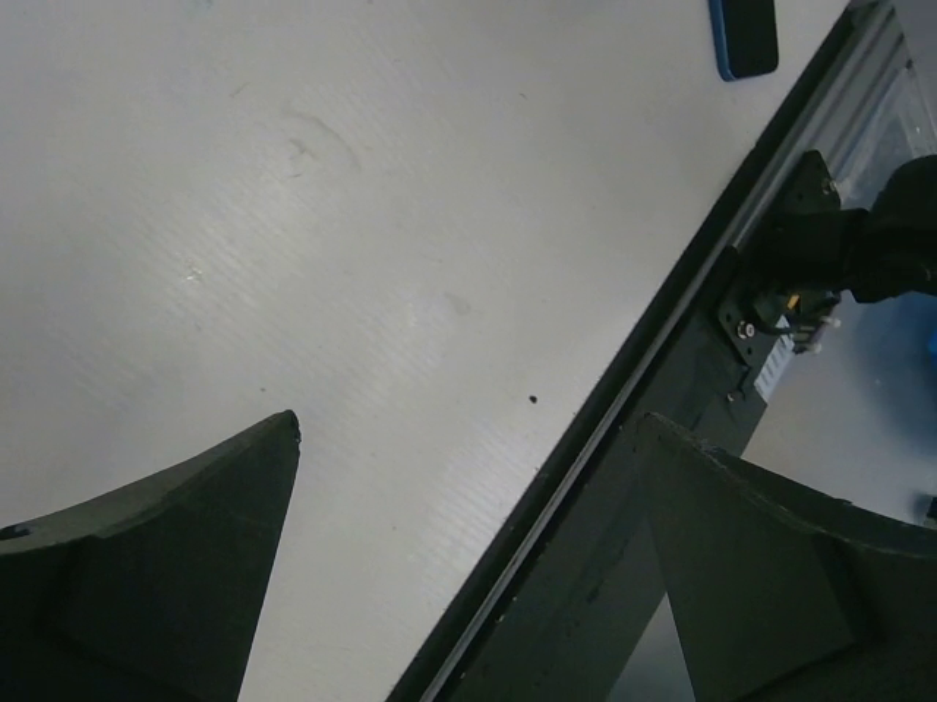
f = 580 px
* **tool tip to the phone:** 44 cm.
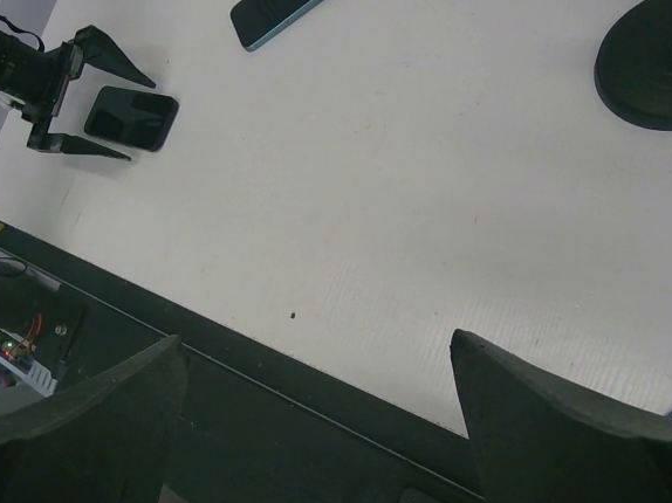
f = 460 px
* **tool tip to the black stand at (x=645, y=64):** 36 cm.
